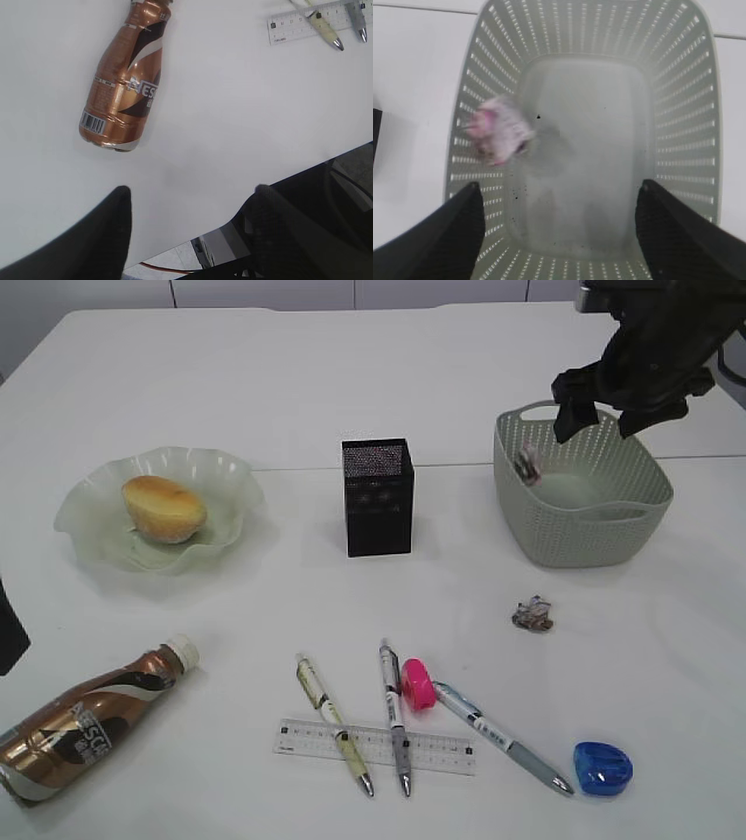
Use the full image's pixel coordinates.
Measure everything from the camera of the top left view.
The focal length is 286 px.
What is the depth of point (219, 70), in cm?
30.7
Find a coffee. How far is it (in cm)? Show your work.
Pixel: (125, 87)
Endpoints: (99, 61), (159, 80)
Size in the image = √((159 − 99)² + (80 − 61)²) = 63 px
Actual size ≈ 5.5 cm
Depth = focal length × actual size / size in the image = 286 × 5.5 / 63 = 25.0 cm
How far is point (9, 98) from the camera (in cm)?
28.7
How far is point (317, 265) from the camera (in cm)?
6.5
